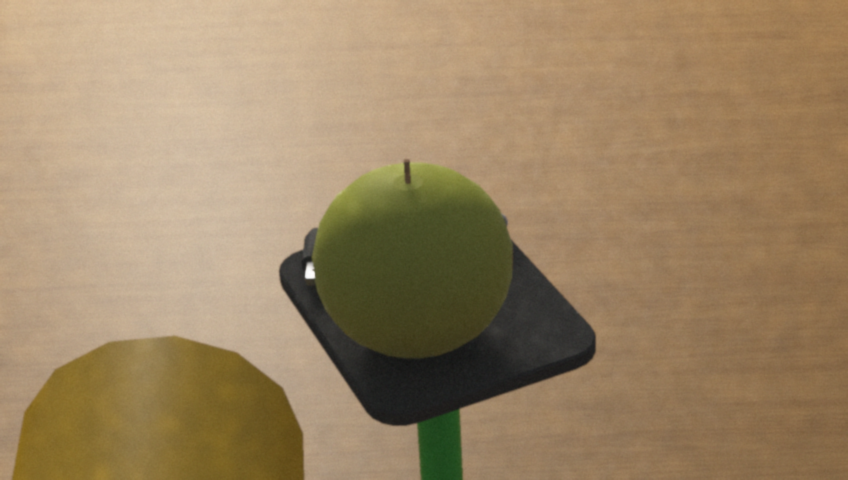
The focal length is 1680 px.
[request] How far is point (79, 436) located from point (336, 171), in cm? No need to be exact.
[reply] 82
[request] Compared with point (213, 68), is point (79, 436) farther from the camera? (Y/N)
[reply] N
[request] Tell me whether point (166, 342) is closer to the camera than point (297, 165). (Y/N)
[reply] Y
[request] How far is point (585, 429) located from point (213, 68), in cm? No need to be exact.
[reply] 52
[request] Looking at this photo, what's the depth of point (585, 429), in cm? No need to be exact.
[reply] 95
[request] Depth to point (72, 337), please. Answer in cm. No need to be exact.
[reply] 105
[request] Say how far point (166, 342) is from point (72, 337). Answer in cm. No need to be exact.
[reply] 66
